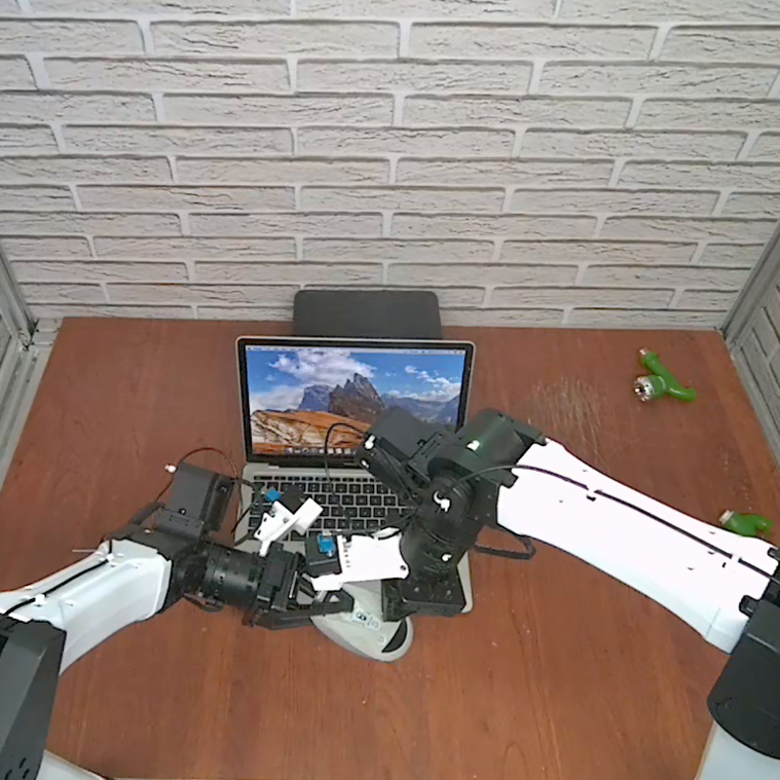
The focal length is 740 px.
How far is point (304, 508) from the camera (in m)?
0.815
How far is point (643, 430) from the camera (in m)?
1.118
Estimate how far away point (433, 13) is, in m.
0.877
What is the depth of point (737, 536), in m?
0.498
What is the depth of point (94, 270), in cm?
118.6
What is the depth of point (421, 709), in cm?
85.3
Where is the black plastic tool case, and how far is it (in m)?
(316, 313), 1.188 m
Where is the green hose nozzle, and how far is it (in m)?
(659, 382), 1.128 m
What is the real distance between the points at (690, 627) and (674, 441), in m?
0.659
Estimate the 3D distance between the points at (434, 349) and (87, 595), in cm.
53.9
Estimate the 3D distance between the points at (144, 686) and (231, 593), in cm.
21.9
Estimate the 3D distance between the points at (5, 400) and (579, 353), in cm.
92.9
